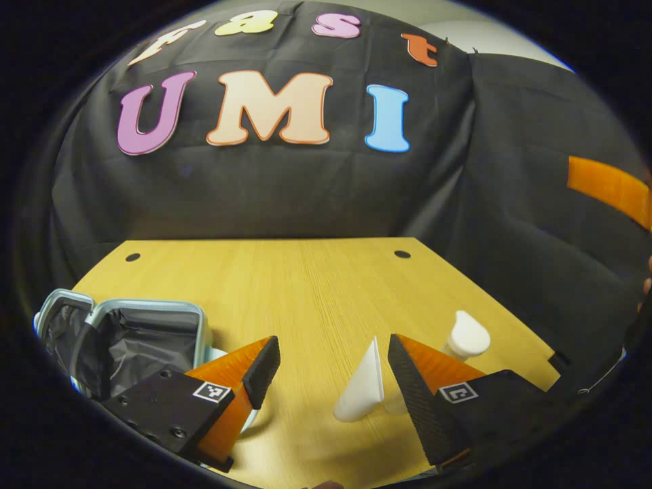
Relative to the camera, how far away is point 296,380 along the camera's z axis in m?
0.246

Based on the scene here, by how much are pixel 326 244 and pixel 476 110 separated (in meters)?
0.870

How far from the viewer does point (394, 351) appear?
127 millimetres

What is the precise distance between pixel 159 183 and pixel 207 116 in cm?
26.6

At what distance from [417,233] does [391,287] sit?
426 mm

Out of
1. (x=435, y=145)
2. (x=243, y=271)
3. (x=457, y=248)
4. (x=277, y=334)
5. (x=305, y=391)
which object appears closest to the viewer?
(x=305, y=391)

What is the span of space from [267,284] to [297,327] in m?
0.148

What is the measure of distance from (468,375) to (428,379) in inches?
0.89

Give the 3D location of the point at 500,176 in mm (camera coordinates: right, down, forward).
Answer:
(652, -301, 587)

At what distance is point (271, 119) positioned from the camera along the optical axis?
1.630ft

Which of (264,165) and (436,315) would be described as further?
(264,165)

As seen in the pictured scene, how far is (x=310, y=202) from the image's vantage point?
2.171 ft

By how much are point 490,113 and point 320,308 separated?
3.330 feet

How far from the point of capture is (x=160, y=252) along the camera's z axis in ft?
1.720

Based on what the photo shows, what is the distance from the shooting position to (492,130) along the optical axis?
549 millimetres

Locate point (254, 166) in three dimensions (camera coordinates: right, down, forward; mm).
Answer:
(-205, -253, 559)

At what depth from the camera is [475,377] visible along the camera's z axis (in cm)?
6.7

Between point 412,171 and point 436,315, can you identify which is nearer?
point 436,315

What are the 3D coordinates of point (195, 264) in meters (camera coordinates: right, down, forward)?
(-0.344, 0.058, 0.499)

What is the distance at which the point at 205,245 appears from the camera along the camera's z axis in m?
0.599

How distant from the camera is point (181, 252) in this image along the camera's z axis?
1.774 feet

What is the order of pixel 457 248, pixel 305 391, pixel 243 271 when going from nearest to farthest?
pixel 305 391, pixel 243 271, pixel 457 248

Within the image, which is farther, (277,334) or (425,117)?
(425,117)
